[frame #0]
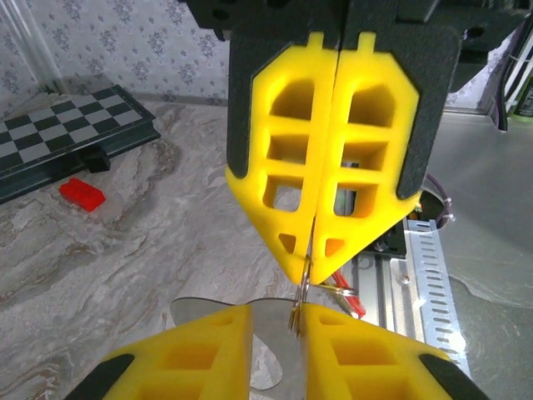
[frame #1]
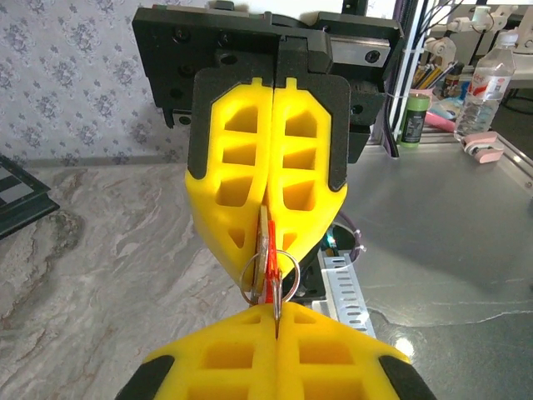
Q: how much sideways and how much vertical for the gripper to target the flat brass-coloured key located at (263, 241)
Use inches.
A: 0.1in to the left, 0.8in up
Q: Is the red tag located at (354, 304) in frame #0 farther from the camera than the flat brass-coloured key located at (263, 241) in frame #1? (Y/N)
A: Y
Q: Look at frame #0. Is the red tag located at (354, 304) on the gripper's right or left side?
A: Right
